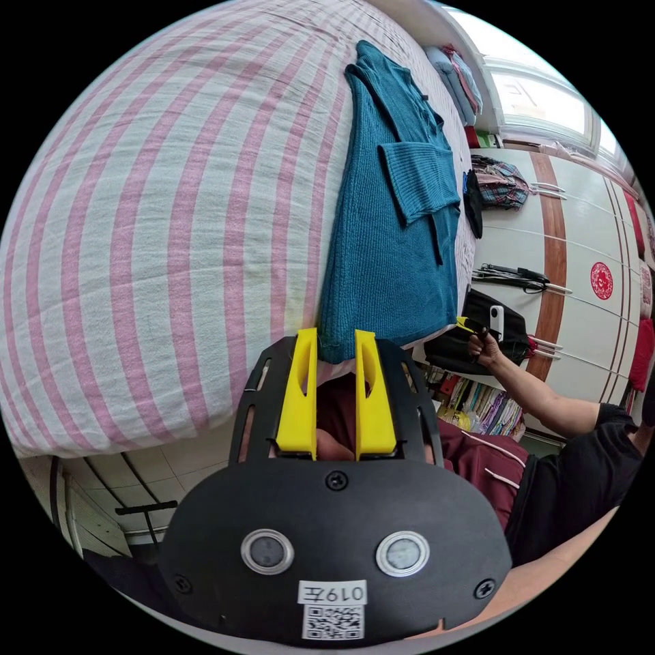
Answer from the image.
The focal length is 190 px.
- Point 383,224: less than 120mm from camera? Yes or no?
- No
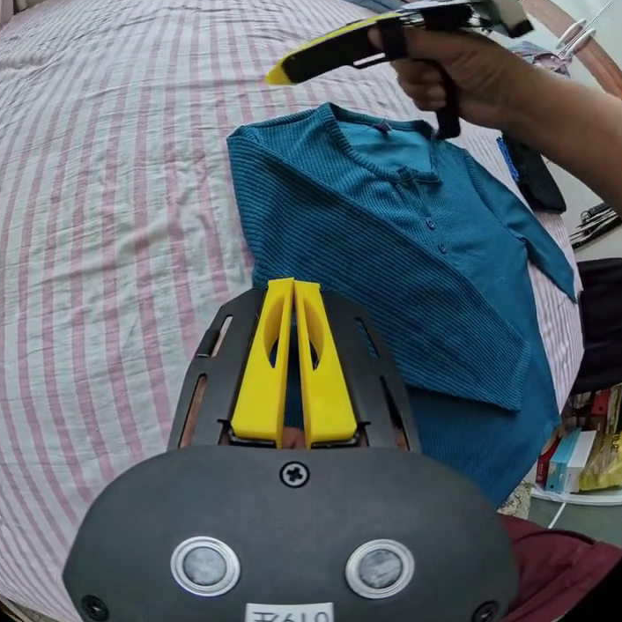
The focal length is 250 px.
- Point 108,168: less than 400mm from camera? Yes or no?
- Yes
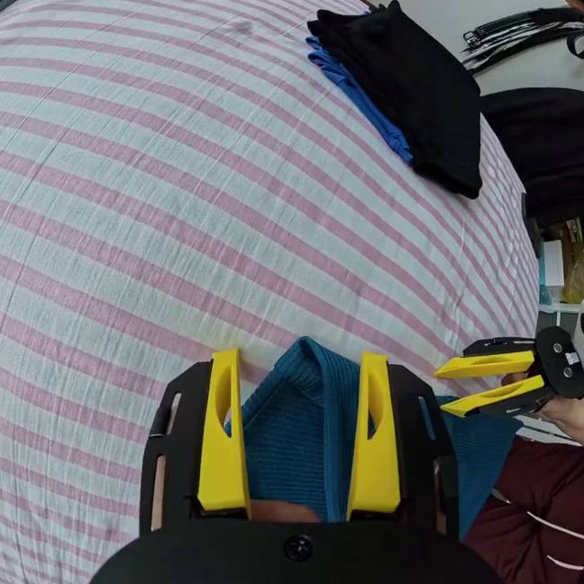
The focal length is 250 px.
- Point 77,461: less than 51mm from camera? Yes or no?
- No
